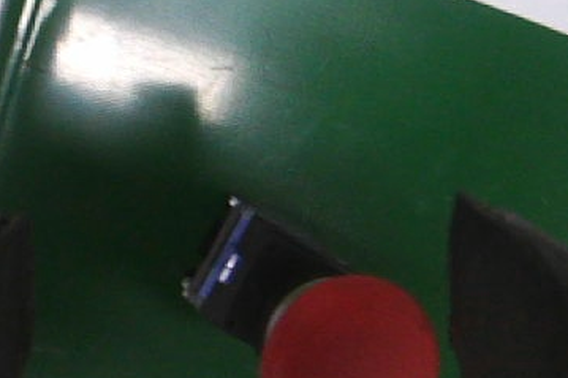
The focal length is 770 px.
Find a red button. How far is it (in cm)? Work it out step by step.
Location: (352, 348)
Edges: (261, 369), (437, 369)
Size in the image = 437 - 261 = 176 px
True size ≈ 3.8 cm
Depth = focal length · true size / size in the image = 770 · 3.8 / 176 = 16.6 cm
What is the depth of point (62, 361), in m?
0.217
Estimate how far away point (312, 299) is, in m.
0.159
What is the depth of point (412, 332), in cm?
16.3
